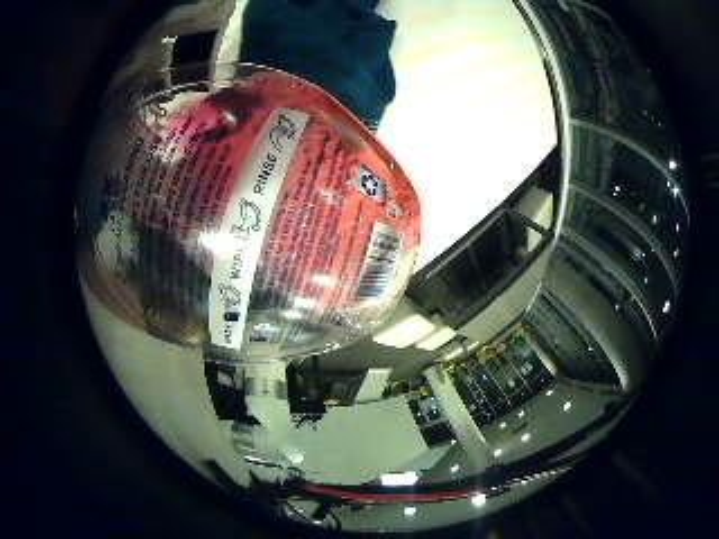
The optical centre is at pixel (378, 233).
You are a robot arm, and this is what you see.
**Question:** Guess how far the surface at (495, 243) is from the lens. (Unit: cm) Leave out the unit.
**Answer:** 159.2

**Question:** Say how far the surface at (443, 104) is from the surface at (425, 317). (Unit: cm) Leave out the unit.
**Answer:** 162.2

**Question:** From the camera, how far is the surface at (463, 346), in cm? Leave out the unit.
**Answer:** 308.0

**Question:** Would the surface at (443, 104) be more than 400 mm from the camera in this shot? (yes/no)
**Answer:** no

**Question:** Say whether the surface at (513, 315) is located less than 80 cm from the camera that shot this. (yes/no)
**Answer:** no

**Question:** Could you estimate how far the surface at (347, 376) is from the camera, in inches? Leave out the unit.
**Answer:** 98.5

